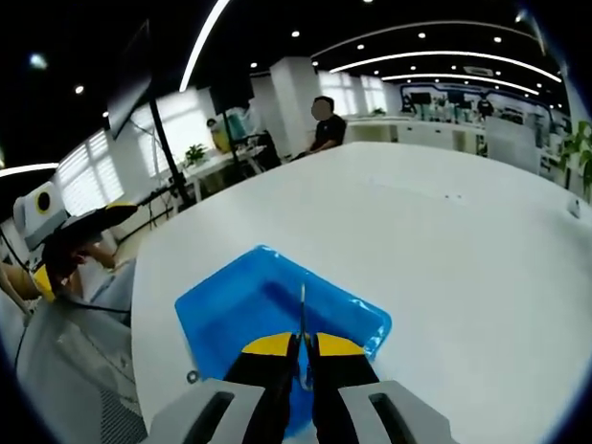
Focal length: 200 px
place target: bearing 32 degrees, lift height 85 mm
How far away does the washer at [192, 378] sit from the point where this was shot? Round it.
5 inches

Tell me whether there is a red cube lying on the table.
No, there isn't.

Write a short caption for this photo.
Robot gripper above a tray in an office

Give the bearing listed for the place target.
32 degrees

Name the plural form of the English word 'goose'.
Geese

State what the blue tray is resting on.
The blue tray is on the white table.

